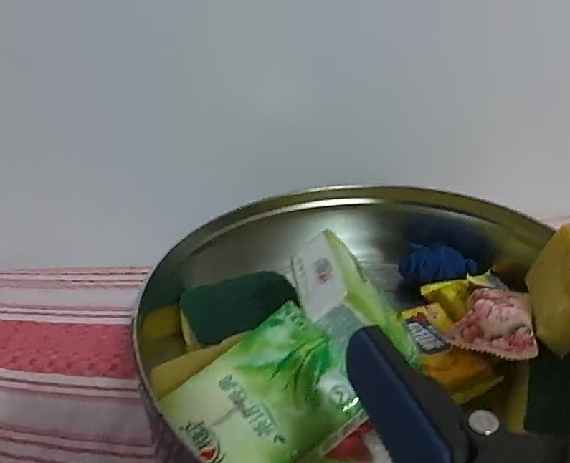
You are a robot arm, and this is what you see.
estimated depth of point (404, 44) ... 31.8 centimeters
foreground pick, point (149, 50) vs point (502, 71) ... Point (149, 50)
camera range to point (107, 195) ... 32.4 centimeters
